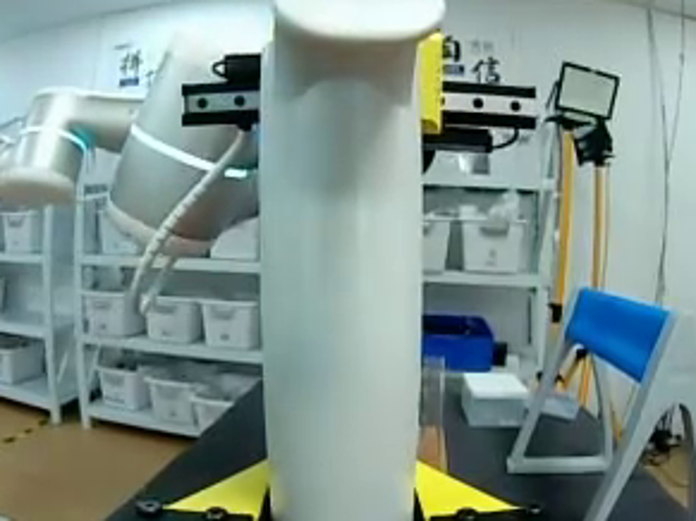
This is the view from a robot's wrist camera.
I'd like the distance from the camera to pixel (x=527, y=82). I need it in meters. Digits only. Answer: 2.584
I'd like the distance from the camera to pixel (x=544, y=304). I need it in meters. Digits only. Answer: 2.494
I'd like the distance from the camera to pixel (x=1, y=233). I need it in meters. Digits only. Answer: 2.770
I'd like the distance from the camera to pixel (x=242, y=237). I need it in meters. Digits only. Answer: 2.320
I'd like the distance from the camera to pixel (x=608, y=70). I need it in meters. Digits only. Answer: 2.515
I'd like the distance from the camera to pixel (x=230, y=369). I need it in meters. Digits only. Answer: 2.640
